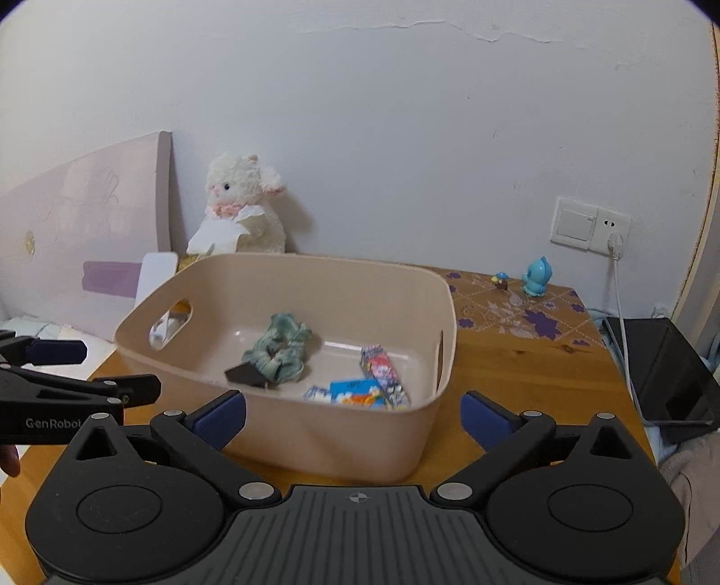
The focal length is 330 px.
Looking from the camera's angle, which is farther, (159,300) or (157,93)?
(157,93)

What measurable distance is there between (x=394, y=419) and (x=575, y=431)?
5.08 inches

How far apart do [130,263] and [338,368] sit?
2.011 feet

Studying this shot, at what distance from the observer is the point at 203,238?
49.2 cm

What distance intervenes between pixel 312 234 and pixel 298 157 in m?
0.156

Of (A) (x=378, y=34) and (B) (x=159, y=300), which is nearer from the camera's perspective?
(B) (x=159, y=300)

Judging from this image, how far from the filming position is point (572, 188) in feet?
1.598

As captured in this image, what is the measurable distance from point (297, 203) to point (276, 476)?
1.662 feet

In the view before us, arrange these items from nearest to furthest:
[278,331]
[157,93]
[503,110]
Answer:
[278,331]
[503,110]
[157,93]

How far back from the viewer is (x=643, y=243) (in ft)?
1.612

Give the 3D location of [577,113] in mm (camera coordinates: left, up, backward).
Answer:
(-374, 349, -410)

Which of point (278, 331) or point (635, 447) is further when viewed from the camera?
point (278, 331)

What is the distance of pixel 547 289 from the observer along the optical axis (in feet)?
1.879

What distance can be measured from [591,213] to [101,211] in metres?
1.082

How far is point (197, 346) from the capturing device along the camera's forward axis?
15.17 inches

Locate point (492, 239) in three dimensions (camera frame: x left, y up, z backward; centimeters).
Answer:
(-24.7, 14.1, -57.9)

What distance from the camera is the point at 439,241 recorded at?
1.989 feet

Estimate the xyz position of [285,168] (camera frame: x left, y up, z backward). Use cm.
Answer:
(14.0, 27.9, -58.6)

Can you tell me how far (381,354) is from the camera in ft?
1.237

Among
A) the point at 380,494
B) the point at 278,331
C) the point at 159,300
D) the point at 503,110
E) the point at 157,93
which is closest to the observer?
the point at 380,494

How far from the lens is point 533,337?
17.72 inches

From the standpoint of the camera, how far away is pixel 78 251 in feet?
2.256

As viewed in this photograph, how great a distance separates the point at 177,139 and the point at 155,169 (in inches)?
3.34
